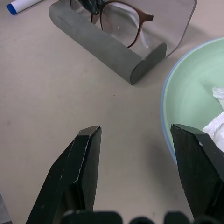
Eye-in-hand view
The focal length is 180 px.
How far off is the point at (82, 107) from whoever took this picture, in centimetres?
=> 15.6 centimetres
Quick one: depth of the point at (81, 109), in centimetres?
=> 15.4 centimetres
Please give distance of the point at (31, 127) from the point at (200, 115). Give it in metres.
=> 0.131 metres
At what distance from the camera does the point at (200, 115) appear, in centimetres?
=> 13.2 centimetres
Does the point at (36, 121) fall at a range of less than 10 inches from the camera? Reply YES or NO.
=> YES
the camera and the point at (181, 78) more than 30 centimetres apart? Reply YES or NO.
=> NO
